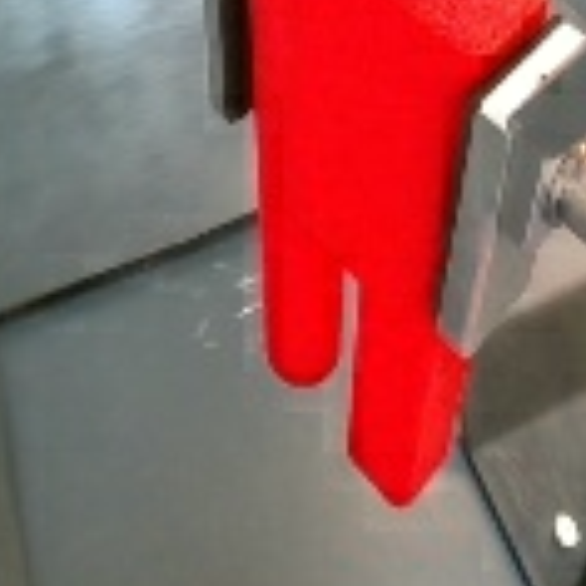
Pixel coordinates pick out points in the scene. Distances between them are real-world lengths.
Measure the point at (81,42) to the point at (52,335), straight line.
Answer:
4.6 inches.
Camera-to-point at (186,305) range?
Answer:
16.5 inches.
How far into the scene is the point at (12,280), counting from the camera?
Answer:
16.1 inches.
If you stretched a string from the point at (57,17) straight to the point at (295,449), how long would it be?
Answer:
8.2 inches.
